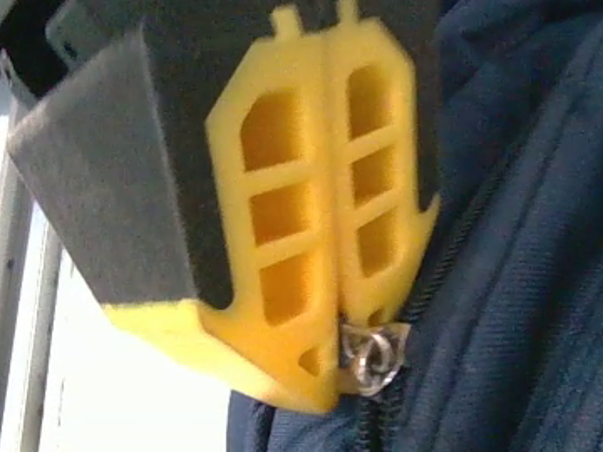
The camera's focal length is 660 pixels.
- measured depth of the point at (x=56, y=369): 24.7 cm.
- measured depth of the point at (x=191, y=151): 8.1 cm.
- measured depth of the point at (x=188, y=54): 7.8 cm.
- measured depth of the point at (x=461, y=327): 10.6 cm.
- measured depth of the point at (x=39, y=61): 12.0 cm.
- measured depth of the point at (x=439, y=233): 12.0 cm.
